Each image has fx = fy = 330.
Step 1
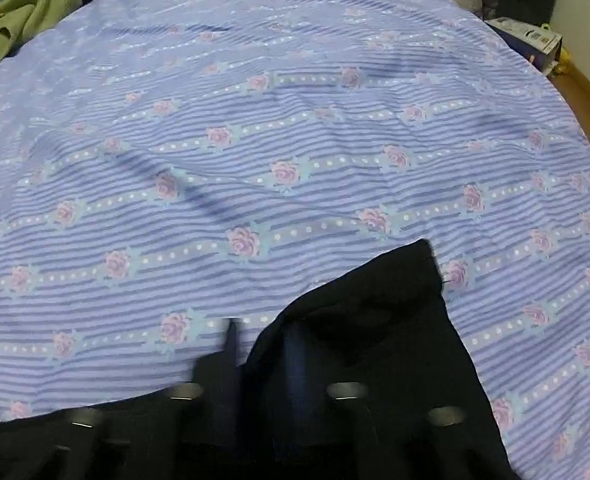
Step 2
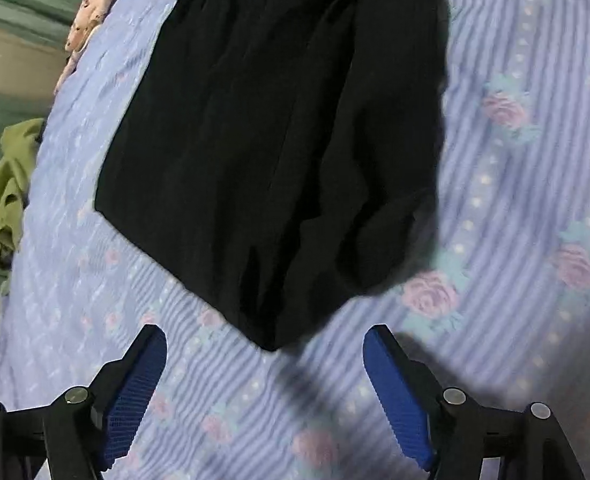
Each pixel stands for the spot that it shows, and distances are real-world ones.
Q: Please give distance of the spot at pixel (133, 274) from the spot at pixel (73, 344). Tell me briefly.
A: Roughly 0.169 m in a straight line.
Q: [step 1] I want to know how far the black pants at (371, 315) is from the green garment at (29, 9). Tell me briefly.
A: Best guess: 0.974 m.
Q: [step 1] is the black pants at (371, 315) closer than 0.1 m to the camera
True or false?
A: False.
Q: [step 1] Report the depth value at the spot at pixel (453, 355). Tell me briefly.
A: 0.158 m or so.
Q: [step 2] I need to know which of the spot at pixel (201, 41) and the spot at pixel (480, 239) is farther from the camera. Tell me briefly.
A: the spot at pixel (201, 41)
